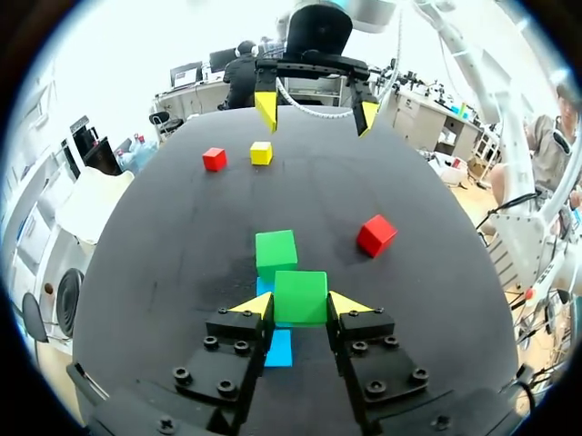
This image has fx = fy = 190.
[request] Tell me the distance between the camera and the green cube seen at (300, 292).
[reply] The green cube seen at (300, 292) has a depth from the camera of 10.2 centimeters.
[request] What distance is pixel (454, 225) from the camera at?
[reply] Pixel (454, 225) sits 24.4 centimeters from the camera.
[request] Depth of pixel (307, 83) minus depth of pixel (215, 256)?
[reply] Pixel (307, 83) is farther from the camera than pixel (215, 256) by 192.5 centimeters.
[request] Let me know the depth of pixel (316, 294).
[reply] Pixel (316, 294) sits 10.2 centimeters from the camera.
